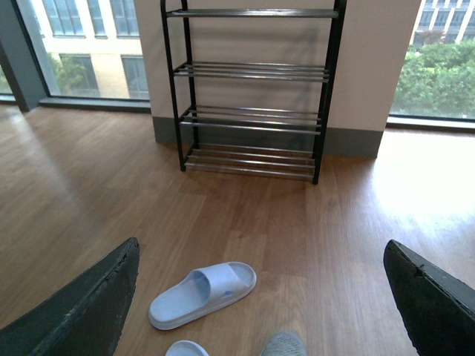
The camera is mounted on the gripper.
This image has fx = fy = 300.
Tell me how long the floor slipper at (x=210, y=288) is, end to end. Report lengths in cm. A rough figure will do.
25 centimetres
Teleop here, how wide is the floor slipper at (x=210, y=288) so I can set the jaws (cm)? A rough figure will do.
10 centimetres
farther from camera: the floor slipper at (x=210, y=288) or the rack?
the rack
